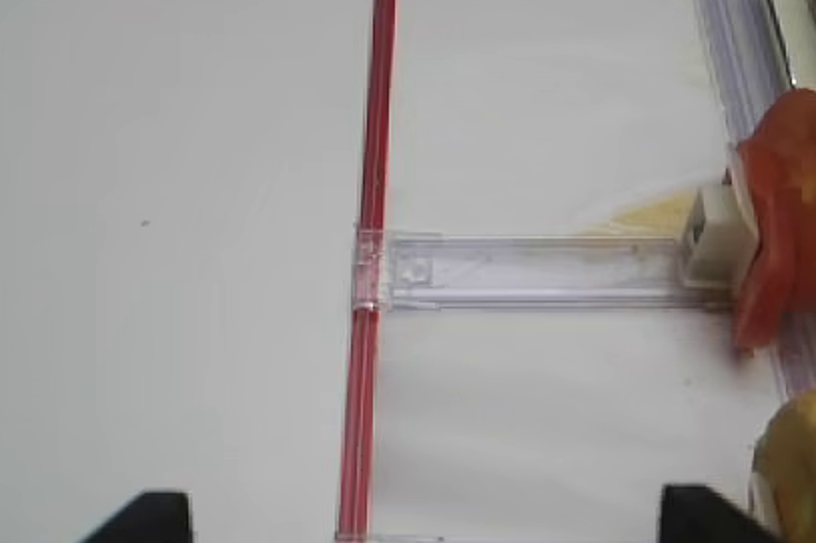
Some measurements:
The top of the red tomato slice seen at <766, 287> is 54 millimeters above the tabletop.
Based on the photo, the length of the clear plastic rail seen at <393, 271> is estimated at 135 millimeters.
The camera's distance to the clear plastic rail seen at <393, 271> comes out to 409 millimeters.
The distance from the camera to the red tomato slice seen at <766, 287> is 342 millimeters.
